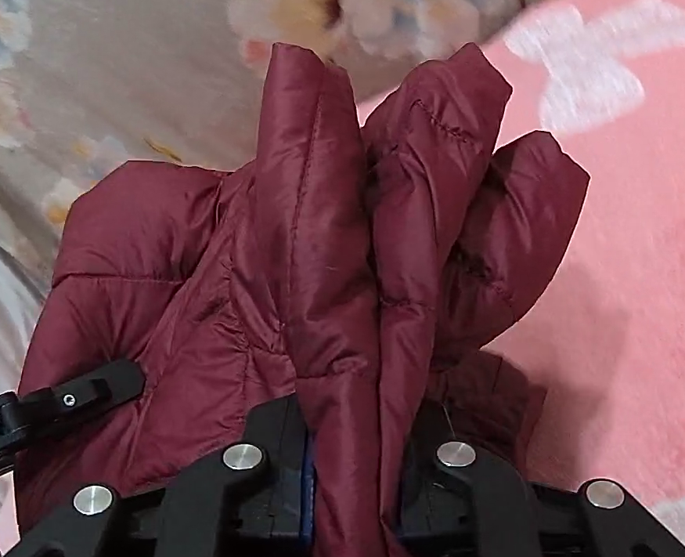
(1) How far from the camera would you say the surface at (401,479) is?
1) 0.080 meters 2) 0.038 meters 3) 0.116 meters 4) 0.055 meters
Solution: 1
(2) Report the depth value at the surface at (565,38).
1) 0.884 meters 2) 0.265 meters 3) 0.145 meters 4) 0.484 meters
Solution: 4
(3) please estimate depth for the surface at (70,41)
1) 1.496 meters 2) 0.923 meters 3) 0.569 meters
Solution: 3
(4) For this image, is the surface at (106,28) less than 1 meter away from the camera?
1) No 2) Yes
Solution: 2
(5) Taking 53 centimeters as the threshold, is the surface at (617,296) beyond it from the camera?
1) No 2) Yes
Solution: 1
